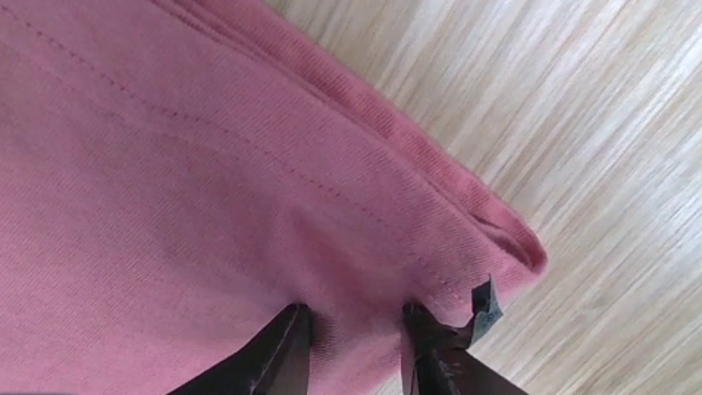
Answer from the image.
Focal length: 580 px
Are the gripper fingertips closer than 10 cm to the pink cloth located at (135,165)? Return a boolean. True
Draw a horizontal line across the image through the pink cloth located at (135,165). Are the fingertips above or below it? Below
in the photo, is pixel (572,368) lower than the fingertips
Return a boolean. True
